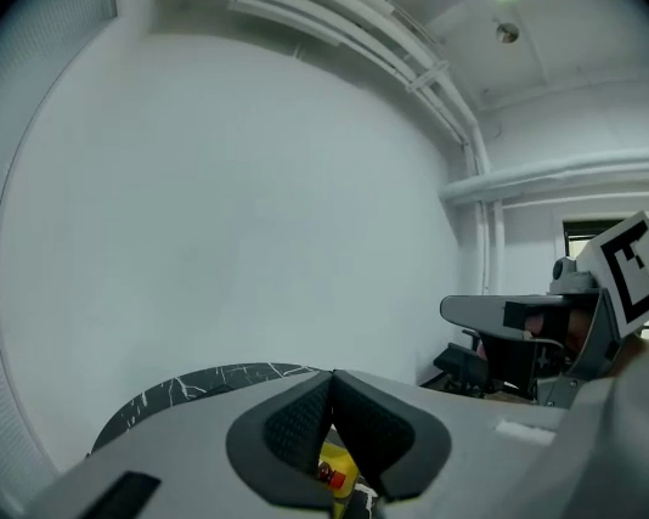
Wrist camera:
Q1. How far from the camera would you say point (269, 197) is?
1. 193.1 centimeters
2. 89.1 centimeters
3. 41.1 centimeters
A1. 2.

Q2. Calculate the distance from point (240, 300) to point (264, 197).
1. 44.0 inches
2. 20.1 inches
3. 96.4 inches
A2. 2.

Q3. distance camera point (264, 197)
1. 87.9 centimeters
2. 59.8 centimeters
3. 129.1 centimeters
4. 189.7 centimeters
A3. 1.

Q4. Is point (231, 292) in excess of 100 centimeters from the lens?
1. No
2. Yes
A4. 1.

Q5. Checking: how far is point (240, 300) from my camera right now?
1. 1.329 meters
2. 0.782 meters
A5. 2.

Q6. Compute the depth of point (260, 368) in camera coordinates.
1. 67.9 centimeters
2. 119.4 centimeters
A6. 1.

